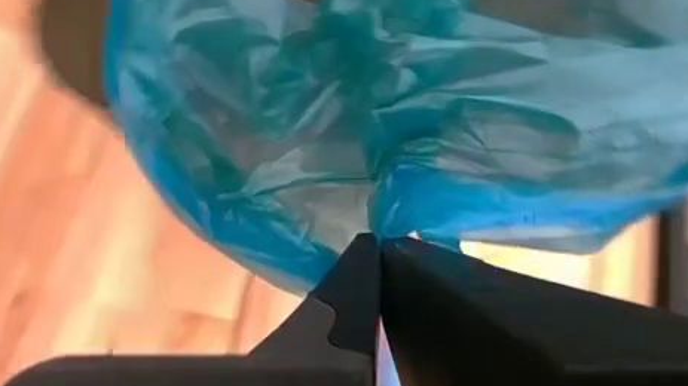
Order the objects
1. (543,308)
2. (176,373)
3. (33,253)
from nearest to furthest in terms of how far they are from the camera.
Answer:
(176,373), (543,308), (33,253)

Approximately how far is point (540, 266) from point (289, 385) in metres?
0.421

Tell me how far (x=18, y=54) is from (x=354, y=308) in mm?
347

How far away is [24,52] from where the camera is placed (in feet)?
1.029

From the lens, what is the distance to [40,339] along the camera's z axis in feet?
0.955

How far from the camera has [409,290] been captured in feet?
0.253

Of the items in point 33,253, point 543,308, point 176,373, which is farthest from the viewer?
point 33,253

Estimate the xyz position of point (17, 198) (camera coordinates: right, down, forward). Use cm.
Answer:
(-20.9, 0.3, 29.9)

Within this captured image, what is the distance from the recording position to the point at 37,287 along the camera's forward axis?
0.295 metres

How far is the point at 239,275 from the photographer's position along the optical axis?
1.102 feet

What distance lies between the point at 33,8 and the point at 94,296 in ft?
0.669

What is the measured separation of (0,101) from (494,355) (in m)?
0.354

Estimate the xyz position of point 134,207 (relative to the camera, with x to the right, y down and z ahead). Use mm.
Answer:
(-142, 9, 321)

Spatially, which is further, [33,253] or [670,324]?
[33,253]

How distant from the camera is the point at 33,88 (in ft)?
1.024

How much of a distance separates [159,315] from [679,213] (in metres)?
0.473

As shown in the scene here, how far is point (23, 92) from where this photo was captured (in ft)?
1.017

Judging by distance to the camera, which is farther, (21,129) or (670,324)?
(21,129)

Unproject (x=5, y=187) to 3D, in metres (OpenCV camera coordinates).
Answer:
(-0.216, -0.003, 0.298)

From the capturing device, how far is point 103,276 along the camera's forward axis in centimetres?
30.8

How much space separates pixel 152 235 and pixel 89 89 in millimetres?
110

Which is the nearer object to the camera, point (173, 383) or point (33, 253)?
point (173, 383)

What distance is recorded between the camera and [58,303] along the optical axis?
29.7 centimetres
